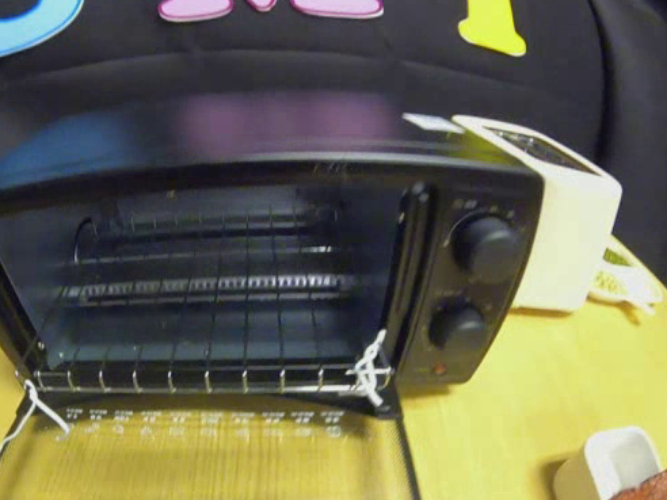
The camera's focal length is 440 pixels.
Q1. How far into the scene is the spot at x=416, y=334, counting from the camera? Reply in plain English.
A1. The distance between the lens and the spot at x=416, y=334 is 27 cm.

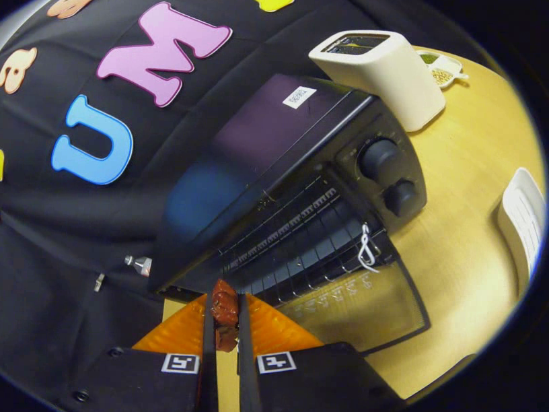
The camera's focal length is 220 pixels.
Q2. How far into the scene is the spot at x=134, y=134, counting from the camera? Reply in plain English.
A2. The distance between the lens and the spot at x=134, y=134 is 56 cm.

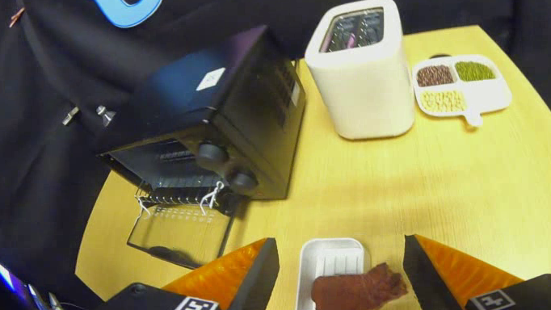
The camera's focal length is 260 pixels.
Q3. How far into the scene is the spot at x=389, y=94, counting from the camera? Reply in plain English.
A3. The distance between the lens and the spot at x=389, y=94 is 29 cm.

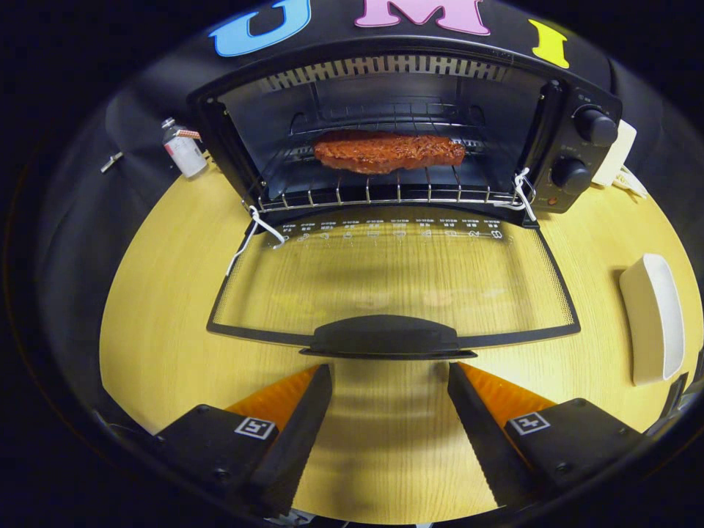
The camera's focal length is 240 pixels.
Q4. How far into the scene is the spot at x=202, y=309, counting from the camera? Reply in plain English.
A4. The distance between the lens and the spot at x=202, y=309 is 23 cm.

